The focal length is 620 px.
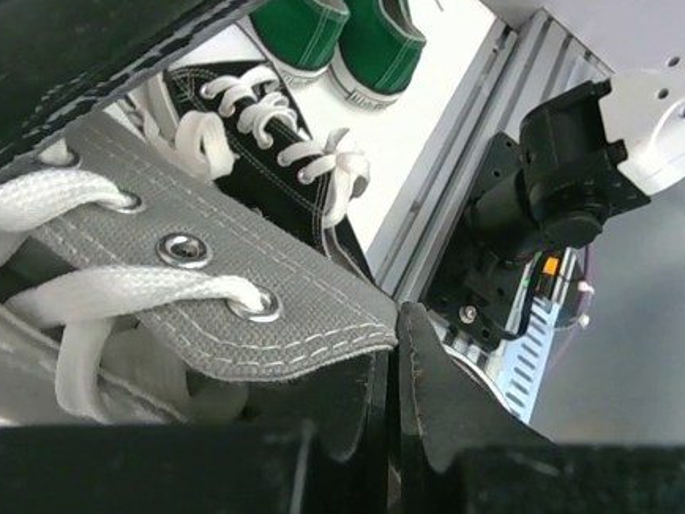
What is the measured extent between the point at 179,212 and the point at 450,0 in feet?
1.785

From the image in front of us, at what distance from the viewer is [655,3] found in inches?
23.67

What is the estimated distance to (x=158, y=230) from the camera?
118 mm

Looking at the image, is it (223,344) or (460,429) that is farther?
(223,344)

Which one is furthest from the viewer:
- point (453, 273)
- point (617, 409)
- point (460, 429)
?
point (617, 409)

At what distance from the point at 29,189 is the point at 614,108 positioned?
1.116 feet

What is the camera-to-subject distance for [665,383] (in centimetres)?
52.8

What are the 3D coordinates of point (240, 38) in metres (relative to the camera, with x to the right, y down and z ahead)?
(-0.067, -0.145, 0.411)

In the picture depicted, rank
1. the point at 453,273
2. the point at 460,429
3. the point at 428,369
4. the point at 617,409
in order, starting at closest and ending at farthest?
1. the point at 460,429
2. the point at 428,369
3. the point at 453,273
4. the point at 617,409

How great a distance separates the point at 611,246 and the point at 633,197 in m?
0.207

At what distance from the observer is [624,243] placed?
0.572 m

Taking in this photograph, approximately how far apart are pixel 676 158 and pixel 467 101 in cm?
24.8

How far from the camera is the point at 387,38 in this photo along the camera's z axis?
1.419 ft

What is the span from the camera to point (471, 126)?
21.56 inches

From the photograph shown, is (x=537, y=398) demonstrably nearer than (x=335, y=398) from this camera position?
No

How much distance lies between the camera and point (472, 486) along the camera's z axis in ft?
0.109

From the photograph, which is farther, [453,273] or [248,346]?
[453,273]

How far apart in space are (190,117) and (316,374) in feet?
0.641

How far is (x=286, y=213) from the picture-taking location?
1.164 feet

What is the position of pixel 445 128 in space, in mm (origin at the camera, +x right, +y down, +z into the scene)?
(90, -111, 527)

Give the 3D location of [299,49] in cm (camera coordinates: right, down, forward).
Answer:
(-2.9, -14.3, 42.4)

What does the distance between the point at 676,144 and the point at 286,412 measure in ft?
1.084

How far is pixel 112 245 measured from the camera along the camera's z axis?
0.369 ft
